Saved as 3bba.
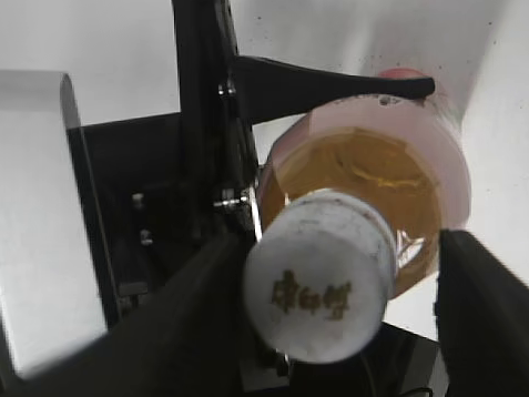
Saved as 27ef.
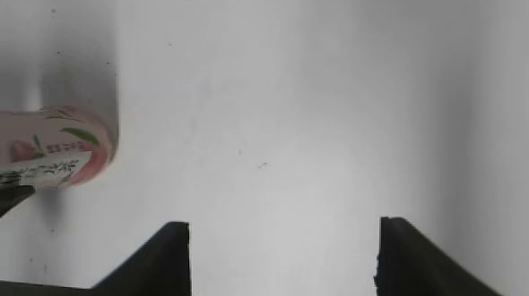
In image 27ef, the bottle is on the left.
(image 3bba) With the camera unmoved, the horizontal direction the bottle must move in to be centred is left.
